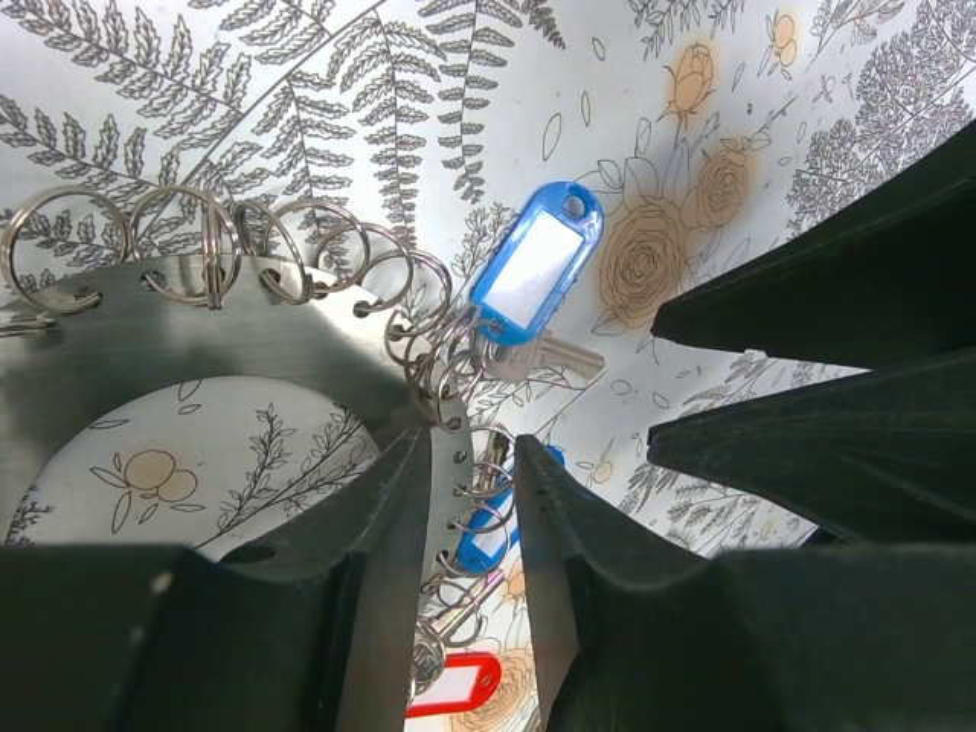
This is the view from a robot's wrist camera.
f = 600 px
Operator: Relative to where the hand is now, is the blue key seen at 534,270 left or right?
Robot: Right.
